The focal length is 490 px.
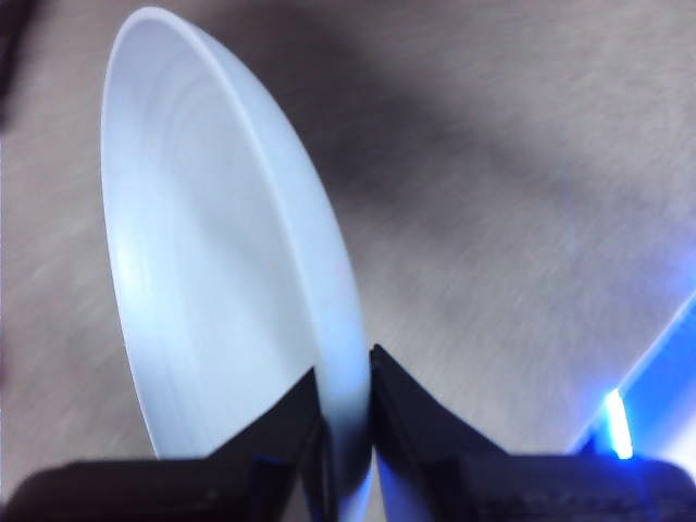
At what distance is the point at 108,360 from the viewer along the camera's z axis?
1.037ft

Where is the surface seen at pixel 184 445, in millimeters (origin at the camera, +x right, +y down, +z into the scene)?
(-78, 83, 224)

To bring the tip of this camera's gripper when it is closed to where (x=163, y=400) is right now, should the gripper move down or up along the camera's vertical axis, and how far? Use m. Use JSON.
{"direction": "down", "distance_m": 0.036}

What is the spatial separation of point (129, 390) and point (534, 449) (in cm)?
23.9

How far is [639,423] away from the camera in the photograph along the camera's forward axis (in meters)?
0.216

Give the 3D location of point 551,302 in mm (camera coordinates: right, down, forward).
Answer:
(87, 18, 221)

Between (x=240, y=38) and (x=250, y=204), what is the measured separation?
0.468 ft

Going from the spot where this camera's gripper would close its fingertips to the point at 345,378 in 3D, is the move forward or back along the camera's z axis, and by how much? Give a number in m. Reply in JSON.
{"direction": "back", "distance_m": 0.028}

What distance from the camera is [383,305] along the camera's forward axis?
0.243m

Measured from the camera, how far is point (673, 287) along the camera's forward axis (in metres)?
0.206

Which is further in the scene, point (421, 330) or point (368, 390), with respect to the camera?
point (421, 330)

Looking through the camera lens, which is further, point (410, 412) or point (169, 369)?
point (169, 369)

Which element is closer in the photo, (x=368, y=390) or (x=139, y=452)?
(x=368, y=390)

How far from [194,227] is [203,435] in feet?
0.298

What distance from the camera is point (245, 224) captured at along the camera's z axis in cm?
16.4

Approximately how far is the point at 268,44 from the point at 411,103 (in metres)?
0.083

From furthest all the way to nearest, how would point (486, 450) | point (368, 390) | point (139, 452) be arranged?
point (139, 452), point (368, 390), point (486, 450)

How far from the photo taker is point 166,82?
17.1 cm

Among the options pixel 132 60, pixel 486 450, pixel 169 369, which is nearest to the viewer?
pixel 486 450

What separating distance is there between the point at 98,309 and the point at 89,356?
0.108ft

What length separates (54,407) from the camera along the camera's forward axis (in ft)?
1.103

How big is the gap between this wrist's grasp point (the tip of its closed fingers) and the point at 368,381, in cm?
2.3

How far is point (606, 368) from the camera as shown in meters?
0.218

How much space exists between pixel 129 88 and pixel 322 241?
13.8cm

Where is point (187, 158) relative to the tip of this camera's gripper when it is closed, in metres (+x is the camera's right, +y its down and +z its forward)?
(-0.064, -0.068, 0.062)

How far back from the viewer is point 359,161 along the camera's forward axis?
241mm

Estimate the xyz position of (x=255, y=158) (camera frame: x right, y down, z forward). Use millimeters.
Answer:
(-20, -20, 96)
